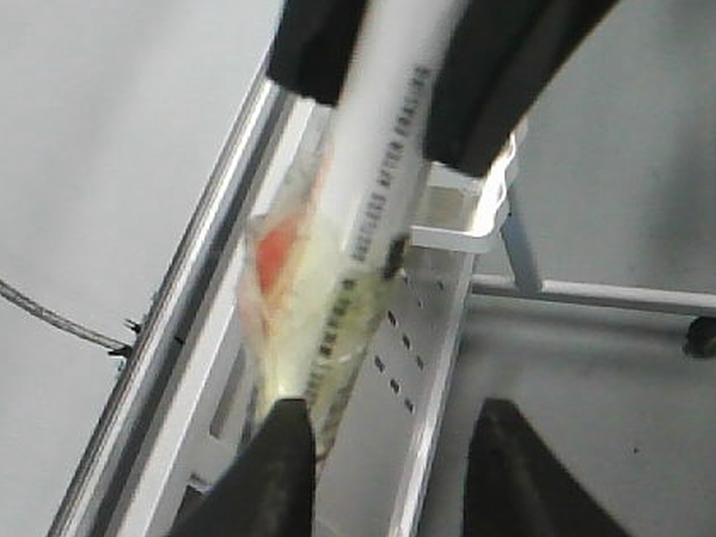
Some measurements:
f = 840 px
Query: How far into the scene is the surface at (597, 271), counting from the camera? I need it in millimeters.
Result: 1242 mm
Query: How far is it from the surface at (481, 396) over to the surface at (98, 237)? I need it in millimeters.
Result: 934 mm
Query: camera to the surface at (481, 396) distance pls
I need it in millimeters.
Result: 1203 mm
Query: What distance separates the surface at (597, 271) from the surface at (544, 277)? I need it in millimeters.
Result: 78 mm
Query: Depth comparison between the surface at (98, 237) and the surface at (544, 277): which is farther?
Result: The surface at (544, 277)
Query: Which is more close to camera, the surface at (40, 101) or the surface at (164, 92)?
Result: The surface at (40, 101)
Query: Give me the depth of the surface at (137, 331). I need it in millimeters.
Result: 363 mm
